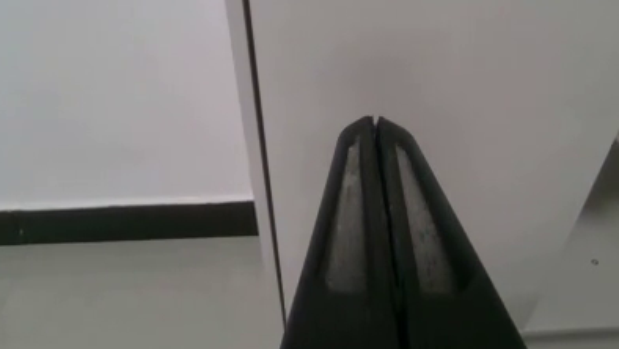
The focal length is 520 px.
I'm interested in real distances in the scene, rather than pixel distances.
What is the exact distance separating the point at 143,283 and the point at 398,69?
505 mm

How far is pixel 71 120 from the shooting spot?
22.48 inches

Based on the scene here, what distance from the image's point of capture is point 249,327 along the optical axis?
1.983 feet

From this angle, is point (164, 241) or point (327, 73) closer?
point (327, 73)

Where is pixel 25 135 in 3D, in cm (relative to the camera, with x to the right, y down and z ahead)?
(-31.5, -4.4, 58.6)

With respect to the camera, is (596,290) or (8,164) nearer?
(596,290)

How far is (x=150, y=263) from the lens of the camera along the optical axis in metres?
0.67

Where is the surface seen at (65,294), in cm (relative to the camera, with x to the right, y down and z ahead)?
(-29.6, 14.6, 64.5)

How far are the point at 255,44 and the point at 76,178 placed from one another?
47.4 centimetres

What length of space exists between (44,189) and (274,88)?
1.631 ft

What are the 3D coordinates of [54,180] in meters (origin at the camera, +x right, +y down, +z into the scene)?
(-0.305, 0.006, 0.632)

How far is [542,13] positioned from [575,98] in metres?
0.06

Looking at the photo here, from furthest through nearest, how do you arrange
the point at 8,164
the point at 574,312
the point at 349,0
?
the point at 8,164 > the point at 574,312 > the point at 349,0

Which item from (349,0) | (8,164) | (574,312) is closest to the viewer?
(349,0)

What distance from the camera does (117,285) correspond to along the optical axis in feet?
2.13

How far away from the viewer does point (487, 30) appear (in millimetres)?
238

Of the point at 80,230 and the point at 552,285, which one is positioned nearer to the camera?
the point at 552,285

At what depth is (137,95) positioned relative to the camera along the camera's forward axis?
54.9 centimetres

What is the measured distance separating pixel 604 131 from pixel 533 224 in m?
0.08

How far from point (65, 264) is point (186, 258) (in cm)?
15.3

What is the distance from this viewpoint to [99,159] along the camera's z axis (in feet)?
2.00

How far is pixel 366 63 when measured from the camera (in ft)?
0.81

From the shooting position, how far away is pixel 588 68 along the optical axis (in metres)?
0.26
